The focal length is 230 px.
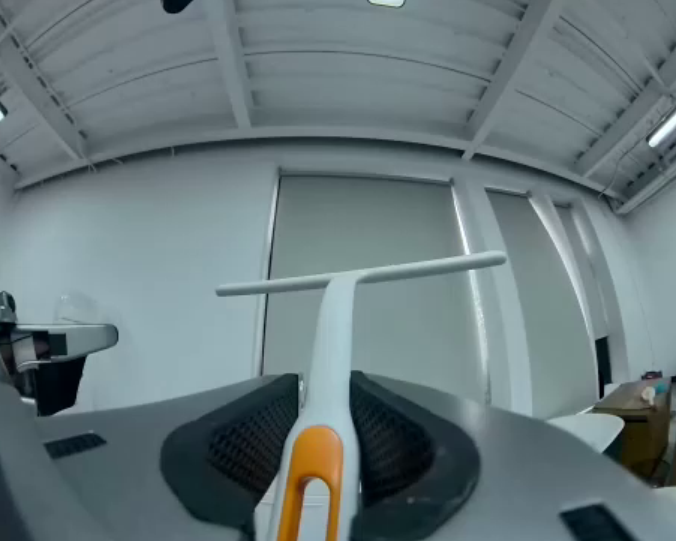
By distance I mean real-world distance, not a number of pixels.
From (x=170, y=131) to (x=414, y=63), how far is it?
1.94m

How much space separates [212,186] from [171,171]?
0.47 m

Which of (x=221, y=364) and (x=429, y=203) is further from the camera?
(x=429, y=203)

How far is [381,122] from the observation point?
5.153 ft

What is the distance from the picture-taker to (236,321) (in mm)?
1162

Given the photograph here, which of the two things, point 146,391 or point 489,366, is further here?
point 489,366

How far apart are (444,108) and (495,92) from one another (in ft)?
1.39

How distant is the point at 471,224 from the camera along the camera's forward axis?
5.336 feet

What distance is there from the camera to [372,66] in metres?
1.21

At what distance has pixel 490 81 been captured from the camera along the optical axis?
4.007 feet

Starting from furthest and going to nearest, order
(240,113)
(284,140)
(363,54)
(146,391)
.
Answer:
(284,140) > (240,113) > (363,54) > (146,391)

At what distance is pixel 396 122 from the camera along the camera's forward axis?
1.59 m

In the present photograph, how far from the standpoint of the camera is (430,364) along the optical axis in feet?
4.30

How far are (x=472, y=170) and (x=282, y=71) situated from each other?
1731 millimetres

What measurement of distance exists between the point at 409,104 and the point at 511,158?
1.13m

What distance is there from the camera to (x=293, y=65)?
1.17m

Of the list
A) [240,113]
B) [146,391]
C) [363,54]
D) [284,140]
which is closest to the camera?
[146,391]

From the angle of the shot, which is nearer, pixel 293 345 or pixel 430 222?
pixel 293 345

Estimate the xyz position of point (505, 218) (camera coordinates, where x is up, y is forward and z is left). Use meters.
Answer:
(0.469, 1.816, -1.560)

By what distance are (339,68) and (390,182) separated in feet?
3.14

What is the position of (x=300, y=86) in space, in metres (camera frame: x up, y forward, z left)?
(1.320, 1.324, 0.253)

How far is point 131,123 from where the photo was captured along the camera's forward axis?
126.7 centimetres

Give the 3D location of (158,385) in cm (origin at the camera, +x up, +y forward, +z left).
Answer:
(-66.5, 98.4, 99.8)
